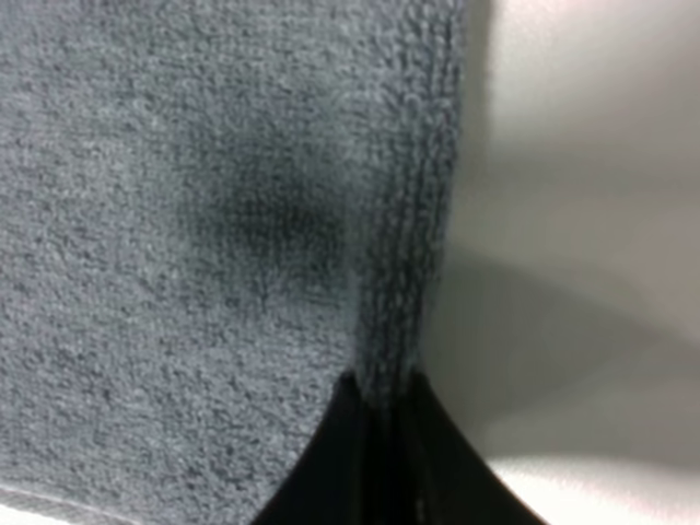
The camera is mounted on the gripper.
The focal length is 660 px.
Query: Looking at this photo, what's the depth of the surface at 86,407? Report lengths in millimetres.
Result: around 146 millimetres
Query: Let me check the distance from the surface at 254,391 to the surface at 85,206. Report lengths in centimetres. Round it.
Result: around 5 centimetres
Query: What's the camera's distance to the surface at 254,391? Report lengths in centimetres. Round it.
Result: around 13 centimetres
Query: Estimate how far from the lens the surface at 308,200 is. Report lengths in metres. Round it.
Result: around 0.12 metres
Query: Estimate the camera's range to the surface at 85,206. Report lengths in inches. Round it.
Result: around 5 inches
